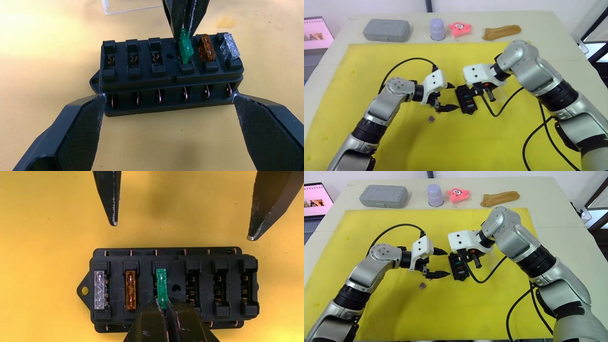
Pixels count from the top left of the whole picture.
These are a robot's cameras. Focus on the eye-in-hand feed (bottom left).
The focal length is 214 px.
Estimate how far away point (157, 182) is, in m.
0.14
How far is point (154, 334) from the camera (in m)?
0.07
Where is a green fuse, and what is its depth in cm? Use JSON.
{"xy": [160, 287], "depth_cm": 11.2}
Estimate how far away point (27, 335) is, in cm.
13.0
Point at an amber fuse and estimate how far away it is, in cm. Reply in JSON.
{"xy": [131, 290], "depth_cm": 11.3}
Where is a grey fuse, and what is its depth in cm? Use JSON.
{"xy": [99, 290], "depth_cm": 11.1}
